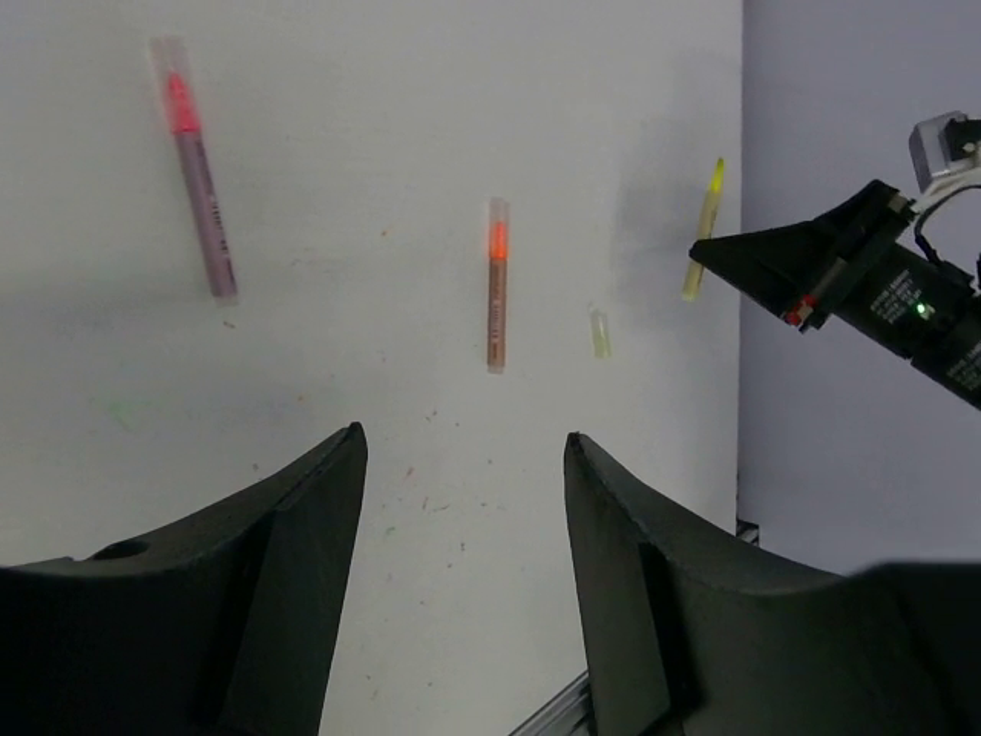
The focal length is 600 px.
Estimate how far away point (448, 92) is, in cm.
38.2
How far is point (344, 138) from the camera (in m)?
0.334
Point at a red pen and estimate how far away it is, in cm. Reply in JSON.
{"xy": [169, 49], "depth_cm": 26.8}
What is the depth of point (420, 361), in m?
0.388
